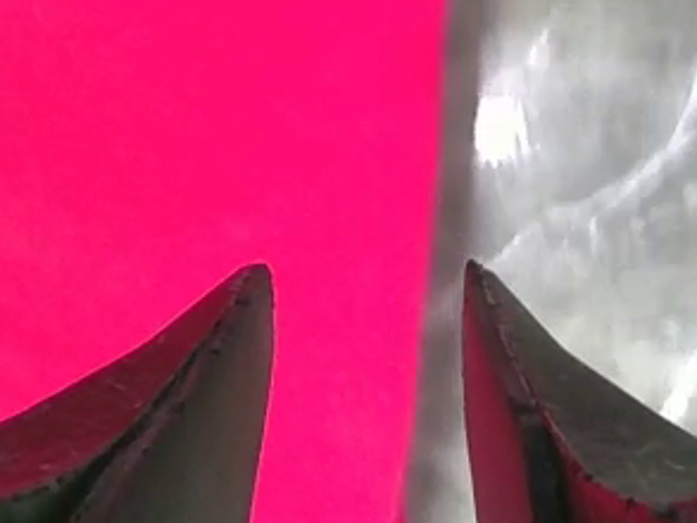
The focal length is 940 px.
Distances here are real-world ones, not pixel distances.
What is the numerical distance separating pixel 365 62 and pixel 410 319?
2.63 inches

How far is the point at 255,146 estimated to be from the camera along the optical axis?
0.21m

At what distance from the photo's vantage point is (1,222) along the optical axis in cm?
24.1

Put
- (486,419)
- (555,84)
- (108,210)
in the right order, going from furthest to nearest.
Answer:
(108,210)
(555,84)
(486,419)

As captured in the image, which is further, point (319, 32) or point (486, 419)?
point (319, 32)

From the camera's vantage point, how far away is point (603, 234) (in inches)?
8.11

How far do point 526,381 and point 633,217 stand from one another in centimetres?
11.6

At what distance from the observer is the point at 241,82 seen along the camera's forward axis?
0.21 meters

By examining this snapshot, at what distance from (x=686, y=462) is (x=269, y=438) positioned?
0.651ft

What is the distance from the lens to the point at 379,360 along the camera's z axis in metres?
0.24

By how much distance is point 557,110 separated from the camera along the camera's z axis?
0.20 meters

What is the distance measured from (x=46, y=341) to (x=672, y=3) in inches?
7.25

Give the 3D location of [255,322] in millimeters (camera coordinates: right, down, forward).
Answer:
(-13, 8, 134)

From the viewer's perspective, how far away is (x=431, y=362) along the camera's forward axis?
9.41 inches

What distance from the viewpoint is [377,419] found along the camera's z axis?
0.821 feet

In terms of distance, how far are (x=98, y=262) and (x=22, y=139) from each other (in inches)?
1.47

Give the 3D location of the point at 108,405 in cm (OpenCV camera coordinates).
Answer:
(-2.3, 1.4, 9.3)

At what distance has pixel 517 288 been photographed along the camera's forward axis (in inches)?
8.66

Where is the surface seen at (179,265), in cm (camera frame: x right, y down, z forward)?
(-4.2, 0.0, 23.9)

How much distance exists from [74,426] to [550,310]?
15.1 centimetres

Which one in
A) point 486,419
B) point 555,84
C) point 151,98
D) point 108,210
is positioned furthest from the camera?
point 108,210

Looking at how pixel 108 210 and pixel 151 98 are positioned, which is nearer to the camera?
pixel 151 98
